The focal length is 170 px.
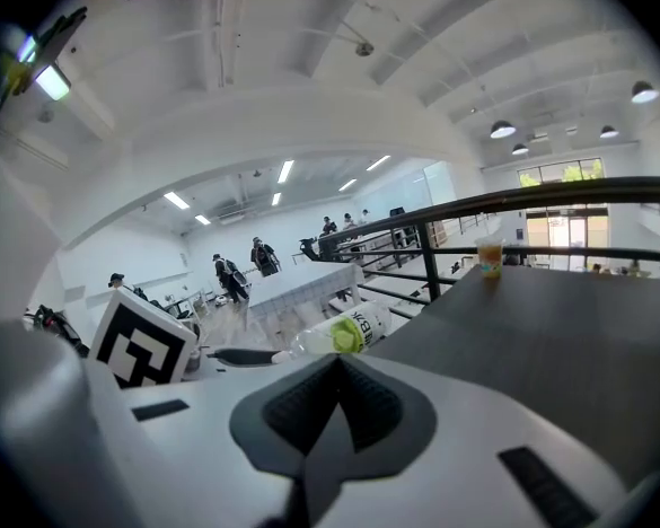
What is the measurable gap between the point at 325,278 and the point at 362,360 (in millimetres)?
1099

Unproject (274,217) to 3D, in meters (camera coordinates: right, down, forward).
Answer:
(-1.957, -1.652, 5.813)

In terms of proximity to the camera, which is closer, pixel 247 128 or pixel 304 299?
pixel 304 299

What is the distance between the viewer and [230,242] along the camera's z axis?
550.3 cm

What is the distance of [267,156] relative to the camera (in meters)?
1.818

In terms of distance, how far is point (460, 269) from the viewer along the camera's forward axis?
3.534m

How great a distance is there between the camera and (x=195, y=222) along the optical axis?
5054 mm

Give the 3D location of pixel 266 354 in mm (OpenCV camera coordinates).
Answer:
(-84, 119, 202)

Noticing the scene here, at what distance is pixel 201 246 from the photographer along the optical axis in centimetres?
517.1

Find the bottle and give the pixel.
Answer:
(345,333)

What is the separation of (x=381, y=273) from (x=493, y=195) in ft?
3.143

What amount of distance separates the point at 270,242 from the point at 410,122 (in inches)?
208.25

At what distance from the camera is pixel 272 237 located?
580.0 centimetres

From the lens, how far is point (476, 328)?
274mm

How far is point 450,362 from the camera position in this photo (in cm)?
23.1

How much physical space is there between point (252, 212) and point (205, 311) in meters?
3.534

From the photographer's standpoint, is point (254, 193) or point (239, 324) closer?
point (239, 324)

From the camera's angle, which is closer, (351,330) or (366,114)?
(351,330)
